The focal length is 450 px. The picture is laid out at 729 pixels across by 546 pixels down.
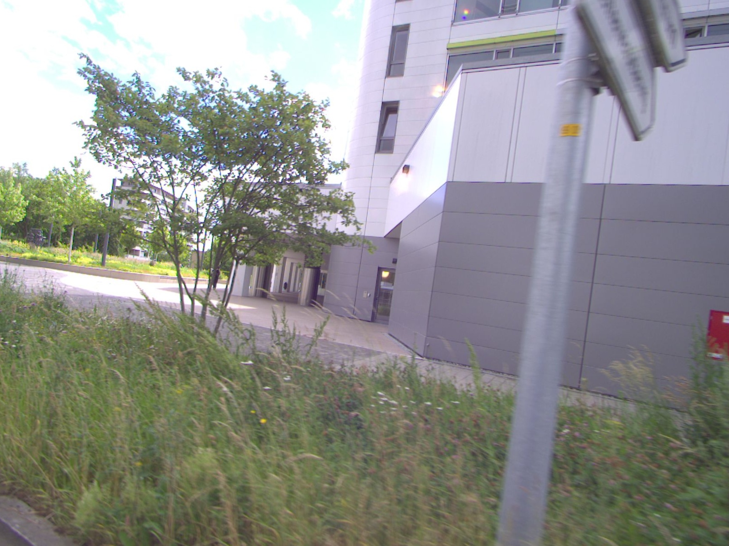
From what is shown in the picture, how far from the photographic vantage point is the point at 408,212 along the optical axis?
1382cm

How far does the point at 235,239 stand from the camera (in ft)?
19.3

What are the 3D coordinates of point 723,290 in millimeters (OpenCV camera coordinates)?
(5609, 279, 7341)

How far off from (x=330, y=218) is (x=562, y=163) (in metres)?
3.31

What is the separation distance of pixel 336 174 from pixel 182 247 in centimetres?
238

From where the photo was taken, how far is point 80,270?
24.5 m

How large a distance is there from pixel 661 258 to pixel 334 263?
1453cm

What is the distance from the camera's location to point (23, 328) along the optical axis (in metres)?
4.10

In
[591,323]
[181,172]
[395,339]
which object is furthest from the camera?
[395,339]

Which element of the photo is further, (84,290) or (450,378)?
(84,290)

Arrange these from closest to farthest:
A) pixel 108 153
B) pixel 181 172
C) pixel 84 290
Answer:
pixel 181 172 < pixel 108 153 < pixel 84 290

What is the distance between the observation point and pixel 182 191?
5.31m

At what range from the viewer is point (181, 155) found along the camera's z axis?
18.6ft

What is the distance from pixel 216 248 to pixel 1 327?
2.20 metres

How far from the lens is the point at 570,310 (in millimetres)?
1782

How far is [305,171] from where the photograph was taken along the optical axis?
5.47m

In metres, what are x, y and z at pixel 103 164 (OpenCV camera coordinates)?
(-3.23, -1.29, 5.44)

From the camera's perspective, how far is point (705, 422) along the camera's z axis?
3.47m

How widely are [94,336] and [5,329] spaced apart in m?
1.75

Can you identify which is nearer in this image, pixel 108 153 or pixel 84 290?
pixel 108 153

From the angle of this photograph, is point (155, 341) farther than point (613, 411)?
No

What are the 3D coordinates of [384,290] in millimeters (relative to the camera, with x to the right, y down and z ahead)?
(926, 823, 21599)

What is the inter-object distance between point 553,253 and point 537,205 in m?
7.37
